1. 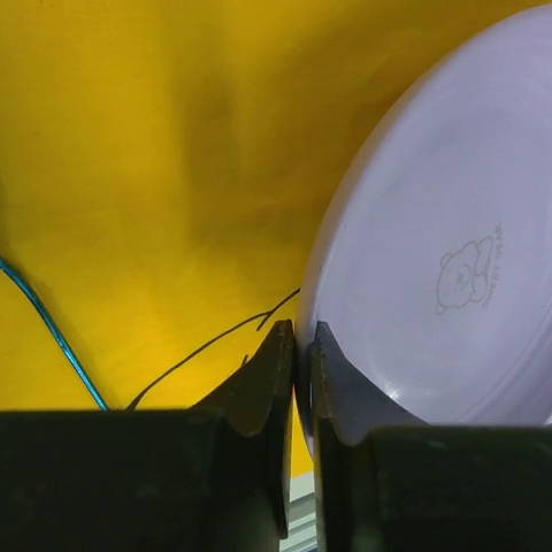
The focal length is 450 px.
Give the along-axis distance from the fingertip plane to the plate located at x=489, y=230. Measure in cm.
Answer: 6.0 cm along the approach axis.
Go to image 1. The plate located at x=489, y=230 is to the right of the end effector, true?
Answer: yes
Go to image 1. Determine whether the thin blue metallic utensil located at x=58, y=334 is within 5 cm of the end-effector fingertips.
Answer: no
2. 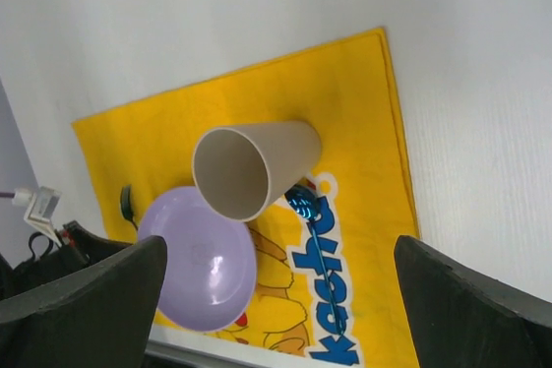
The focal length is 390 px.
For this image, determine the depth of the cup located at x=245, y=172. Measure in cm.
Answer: Roughly 40.2 cm from the viewpoint.
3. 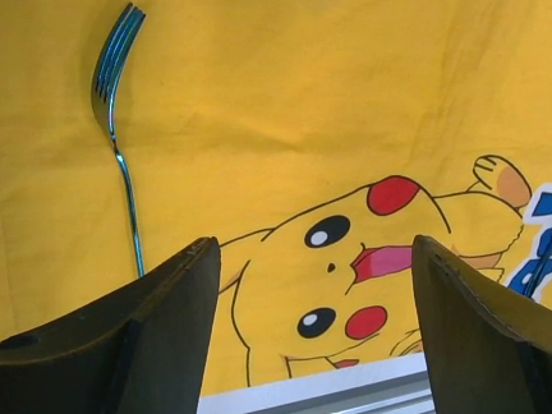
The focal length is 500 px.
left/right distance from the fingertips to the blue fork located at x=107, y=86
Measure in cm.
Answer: Best guess: 8.4 cm to the left.
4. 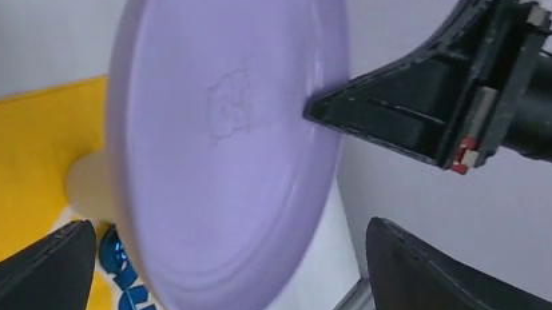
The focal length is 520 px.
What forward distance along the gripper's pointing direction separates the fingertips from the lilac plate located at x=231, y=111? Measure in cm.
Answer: The lilac plate located at x=231, y=111: 9.7 cm.
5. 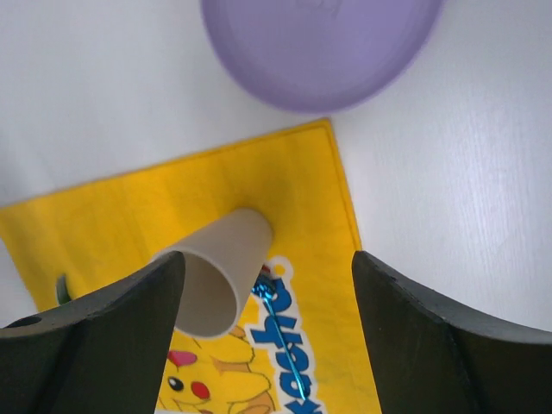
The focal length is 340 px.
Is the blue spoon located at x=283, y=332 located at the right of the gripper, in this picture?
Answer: yes
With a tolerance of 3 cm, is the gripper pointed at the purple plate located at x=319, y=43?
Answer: no
